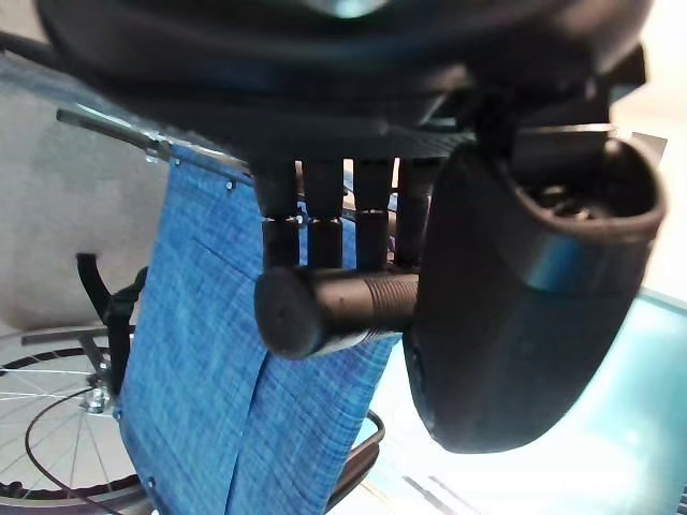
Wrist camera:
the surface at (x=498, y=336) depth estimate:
5.6cm
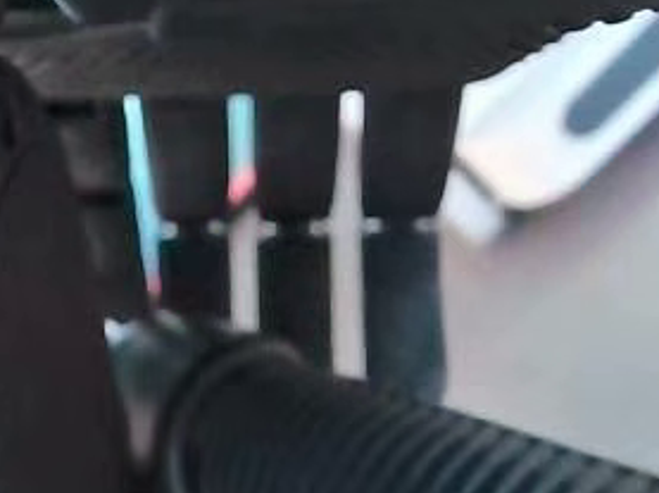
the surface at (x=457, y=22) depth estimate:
6.8cm
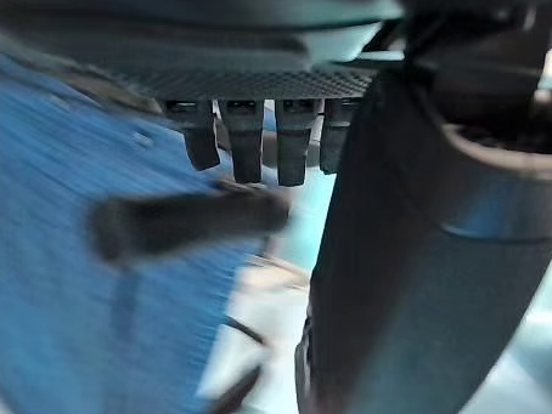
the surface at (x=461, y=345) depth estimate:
6.0cm
